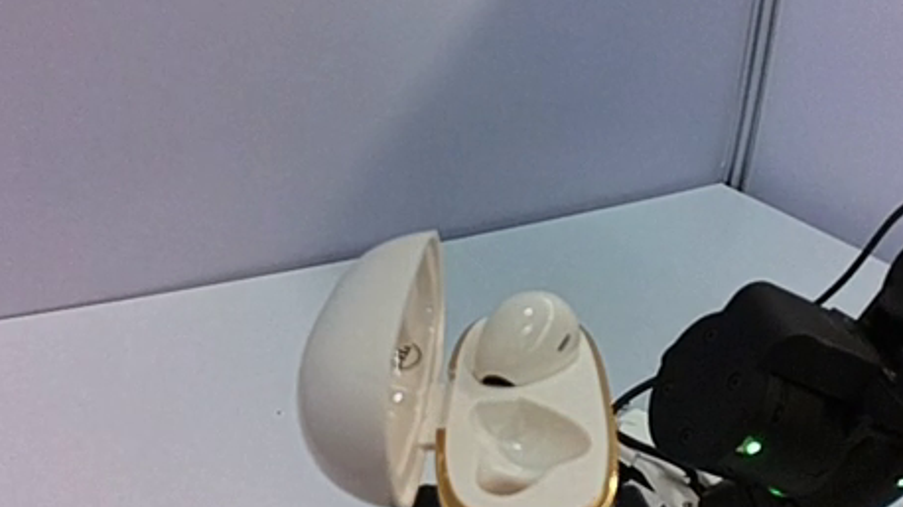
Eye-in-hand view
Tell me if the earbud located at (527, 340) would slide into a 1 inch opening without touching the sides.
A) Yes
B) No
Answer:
A
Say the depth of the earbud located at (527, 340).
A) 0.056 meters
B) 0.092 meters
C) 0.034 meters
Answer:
B
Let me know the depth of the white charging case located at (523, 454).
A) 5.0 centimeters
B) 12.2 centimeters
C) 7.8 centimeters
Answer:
C
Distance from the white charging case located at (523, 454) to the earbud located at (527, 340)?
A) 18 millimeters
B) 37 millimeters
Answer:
A
